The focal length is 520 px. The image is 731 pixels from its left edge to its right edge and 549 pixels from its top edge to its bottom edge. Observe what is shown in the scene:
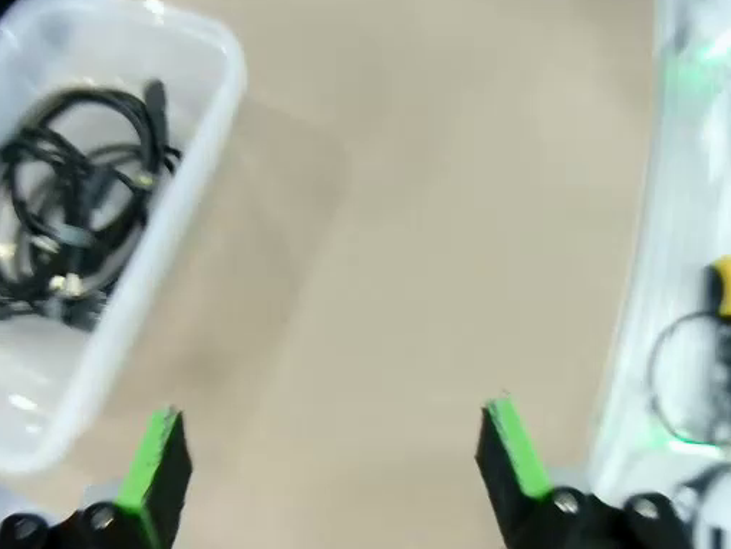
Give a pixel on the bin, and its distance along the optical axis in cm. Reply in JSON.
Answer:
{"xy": [185, 184], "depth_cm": 30.5}

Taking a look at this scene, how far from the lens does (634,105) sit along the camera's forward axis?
0.503m

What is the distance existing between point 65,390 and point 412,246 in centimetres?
30.7

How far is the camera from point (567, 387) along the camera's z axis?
42.9cm

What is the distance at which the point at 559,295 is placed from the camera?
44.4cm

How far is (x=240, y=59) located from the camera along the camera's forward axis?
12.62 inches

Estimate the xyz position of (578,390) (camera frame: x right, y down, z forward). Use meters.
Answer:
(0.190, 0.102, 0.430)

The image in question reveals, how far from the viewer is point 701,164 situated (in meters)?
0.688

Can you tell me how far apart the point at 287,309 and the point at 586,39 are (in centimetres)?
44.0

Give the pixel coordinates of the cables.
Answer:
(62,220)

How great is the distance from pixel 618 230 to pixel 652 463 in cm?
30.1

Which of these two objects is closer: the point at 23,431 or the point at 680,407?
the point at 23,431

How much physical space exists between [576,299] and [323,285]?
0.228 metres

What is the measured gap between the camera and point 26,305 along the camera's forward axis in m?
0.319

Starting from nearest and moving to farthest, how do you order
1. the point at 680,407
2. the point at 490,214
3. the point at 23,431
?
the point at 23,431 → the point at 490,214 → the point at 680,407

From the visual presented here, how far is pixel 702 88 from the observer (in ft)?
2.380

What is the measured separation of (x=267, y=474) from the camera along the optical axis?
37.6 centimetres

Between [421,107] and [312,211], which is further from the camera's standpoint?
[421,107]

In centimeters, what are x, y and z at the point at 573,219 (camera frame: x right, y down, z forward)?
(19.6, -5.2, 46.1)
